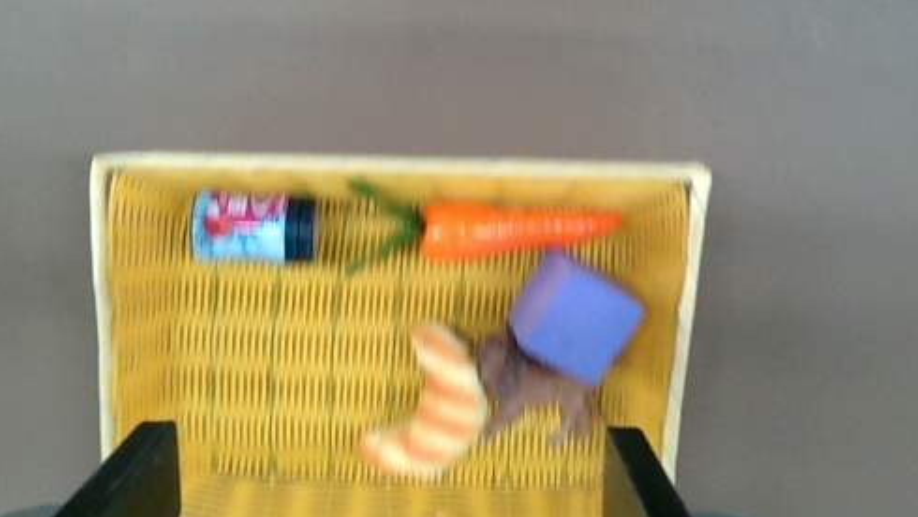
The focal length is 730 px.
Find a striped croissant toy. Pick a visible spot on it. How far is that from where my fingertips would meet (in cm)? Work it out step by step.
Where the fingertips would meet: pixel (398, 442), depth ~ 16.4 cm
Striped croissant toy: pixel (444, 428), depth ~ 51.0 cm
Forward = object depth - fingertip depth = 51.0 - 16.4 = 34.6 cm
Right of the fingertips ~ 1.0 cm
Down from the fingertips ~ 11.6 cm
Total distance = sqrt(forward**2 + right**2 + down**2) = sqrt(34.6**2 + 1.0**2 + 11.6**2) = 36.5 cm
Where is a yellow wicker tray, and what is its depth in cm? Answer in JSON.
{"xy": [268, 362], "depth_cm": 53.2}
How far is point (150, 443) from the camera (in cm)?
13.6
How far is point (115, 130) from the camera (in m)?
0.509
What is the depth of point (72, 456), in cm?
54.3
